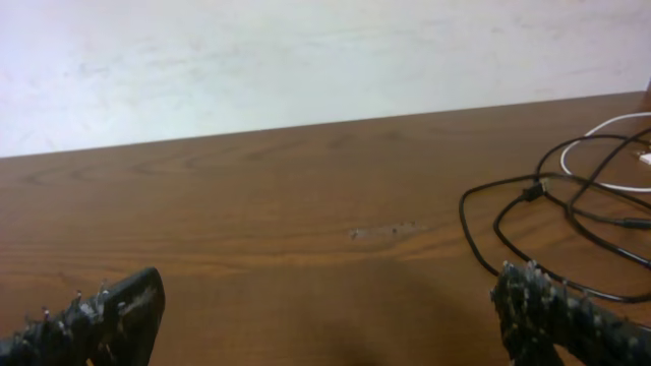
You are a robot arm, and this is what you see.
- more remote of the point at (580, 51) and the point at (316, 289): The point at (580, 51).
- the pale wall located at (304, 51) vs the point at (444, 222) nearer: The point at (444, 222).
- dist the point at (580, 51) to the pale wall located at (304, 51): 452 millimeters.
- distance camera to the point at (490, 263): 297 millimeters.
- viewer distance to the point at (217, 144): 585 millimeters.
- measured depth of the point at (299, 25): 520 millimeters.
